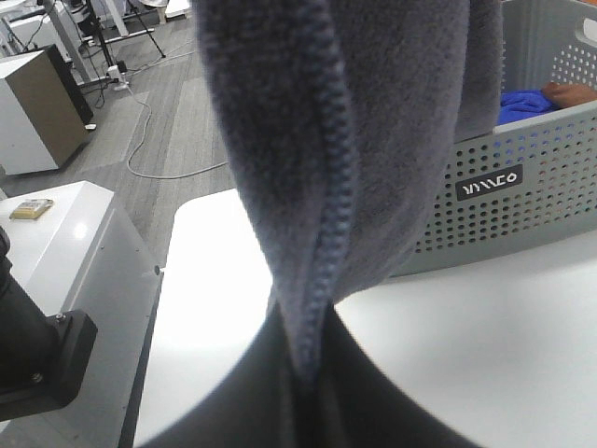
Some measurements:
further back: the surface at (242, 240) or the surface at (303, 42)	surface at (242, 240)
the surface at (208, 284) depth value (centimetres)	46
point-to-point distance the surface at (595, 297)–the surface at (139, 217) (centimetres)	170
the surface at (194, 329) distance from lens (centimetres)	42
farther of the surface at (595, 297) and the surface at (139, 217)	surface at (139, 217)
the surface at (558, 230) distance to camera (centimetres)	41
